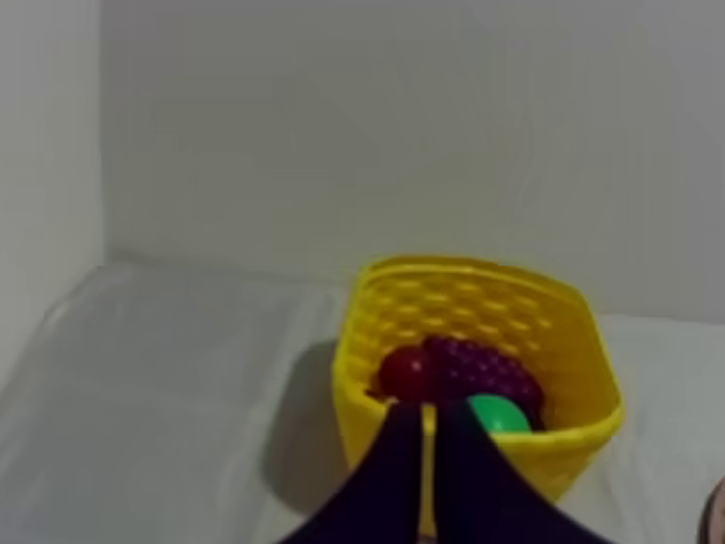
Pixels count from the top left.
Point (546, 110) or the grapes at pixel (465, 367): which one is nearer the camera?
Looking at point (546, 110) and the grapes at pixel (465, 367), the camera sits closer to the grapes at pixel (465, 367).
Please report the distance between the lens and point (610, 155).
The range from the camera to point (610, 155) is 68.0 cm.
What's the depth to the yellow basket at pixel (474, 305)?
The distance between the lens and the yellow basket at pixel (474, 305) is 61.1 cm.
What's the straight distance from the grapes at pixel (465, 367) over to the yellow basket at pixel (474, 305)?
The real-world distance between the grapes at pixel (465, 367) and the yellow basket at pixel (474, 305) is approximately 6.5 cm.
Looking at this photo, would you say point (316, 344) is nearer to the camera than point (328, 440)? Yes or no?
no
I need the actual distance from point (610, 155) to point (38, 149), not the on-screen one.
The real-world distance between point (610, 155) and point (38, 149) is approximately 58.0 cm.
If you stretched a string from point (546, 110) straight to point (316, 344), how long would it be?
The Euclidean distance from point (546, 110) to point (316, 344) measures 33.0 cm.
